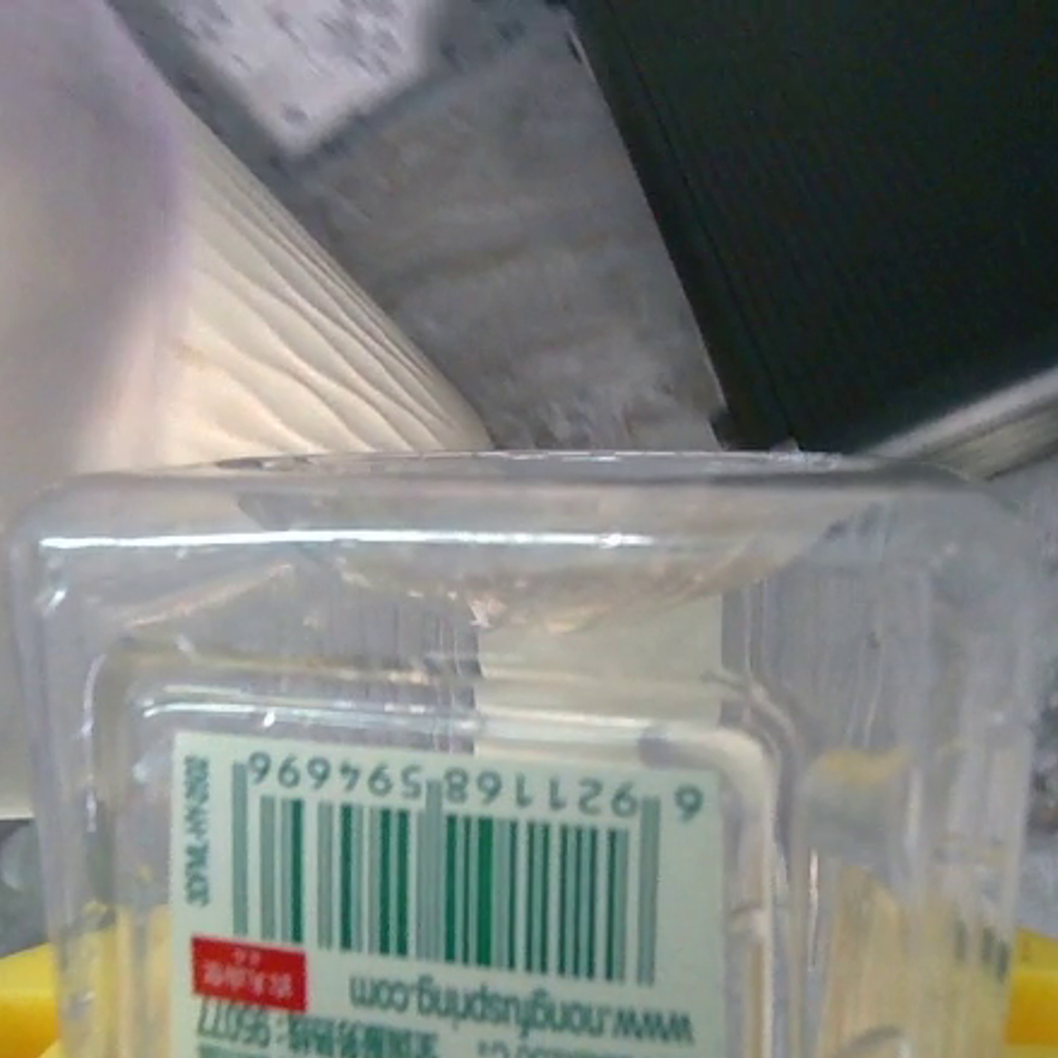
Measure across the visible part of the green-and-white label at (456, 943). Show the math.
Actual size ≈ 3.2 cm
Endpoints: (176, 943), (722, 943)
Size in the image = 722 − 176 = 546 px
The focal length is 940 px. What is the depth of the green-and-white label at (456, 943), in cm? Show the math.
Depth = focal length × actual size / size in the image = 940 × 3.2 / 546 = 5.5 cm
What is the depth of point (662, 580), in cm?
5.3
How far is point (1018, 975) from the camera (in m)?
0.069
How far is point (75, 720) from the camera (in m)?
0.059
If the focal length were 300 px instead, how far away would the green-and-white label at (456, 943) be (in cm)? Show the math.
Depth = focal length × actual size / size in the image = 300 × 3.2 / 546 = 1.8 cm
